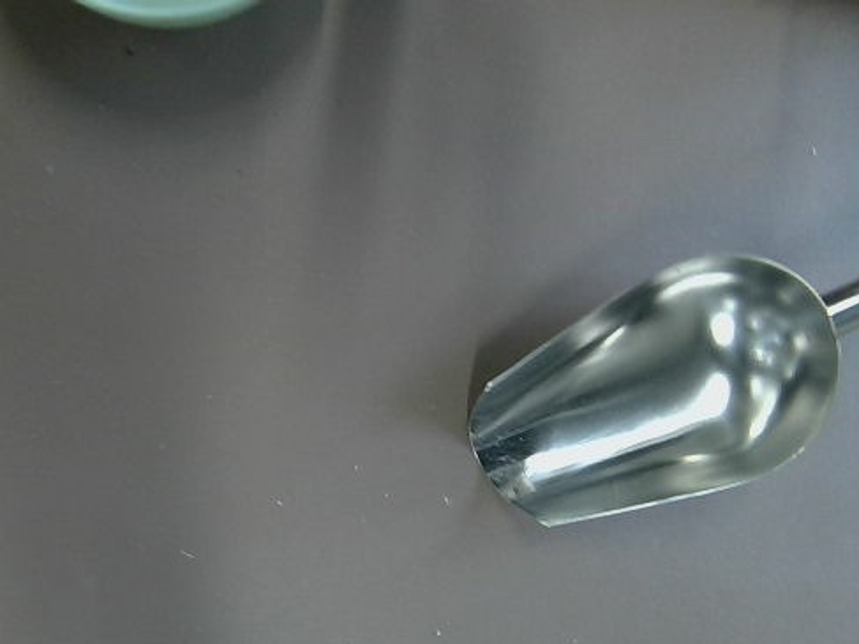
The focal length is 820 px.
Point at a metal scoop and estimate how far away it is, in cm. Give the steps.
Pixel: (683, 389)
Edge pixels: (652, 277), (761, 473)
Span in pixels = √((761 - 652)² + (473 - 277)²) = 224 px
Real span ≈ 9.8 cm
Distance from the camera = focal length · real span / span in pixels = 820 · 9.8 / 224 = 35.9 cm
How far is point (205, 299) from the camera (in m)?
0.349
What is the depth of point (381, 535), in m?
0.368
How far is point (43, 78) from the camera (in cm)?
33.3
